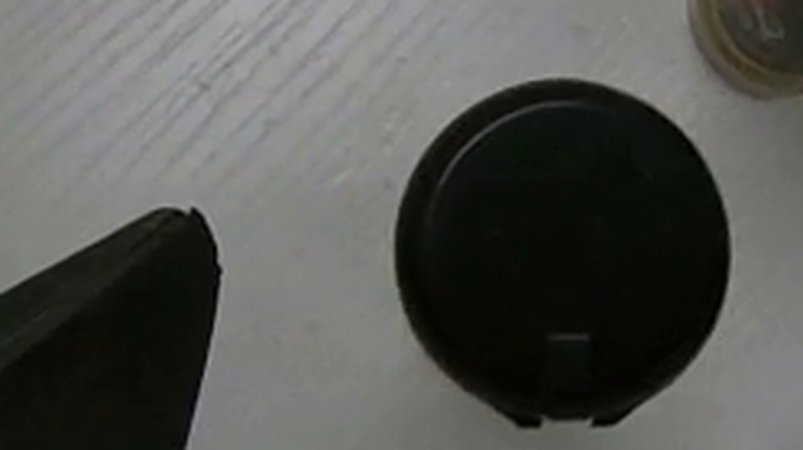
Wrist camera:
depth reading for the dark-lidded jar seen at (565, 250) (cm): 14.9
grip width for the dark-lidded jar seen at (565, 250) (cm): 4.0
